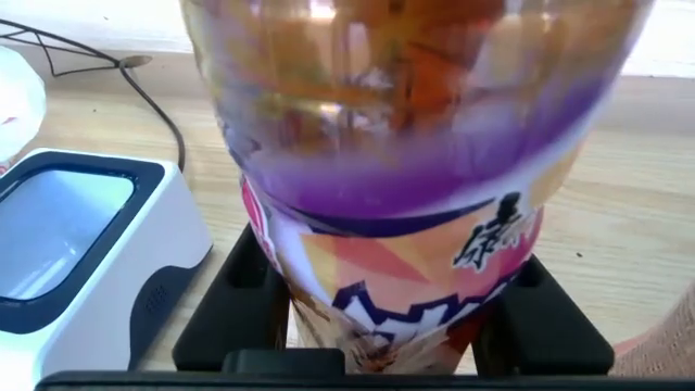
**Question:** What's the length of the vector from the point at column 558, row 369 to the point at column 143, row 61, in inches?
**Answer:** 22 inches.

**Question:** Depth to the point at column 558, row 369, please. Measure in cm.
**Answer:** 6 centimetres.

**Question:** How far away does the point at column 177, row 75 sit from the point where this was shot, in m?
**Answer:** 0.43 metres.

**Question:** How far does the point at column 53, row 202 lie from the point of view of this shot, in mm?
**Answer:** 172 millimetres.

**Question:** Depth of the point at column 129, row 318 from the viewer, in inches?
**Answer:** 6 inches.

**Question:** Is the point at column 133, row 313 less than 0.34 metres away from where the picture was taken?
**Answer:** Yes.

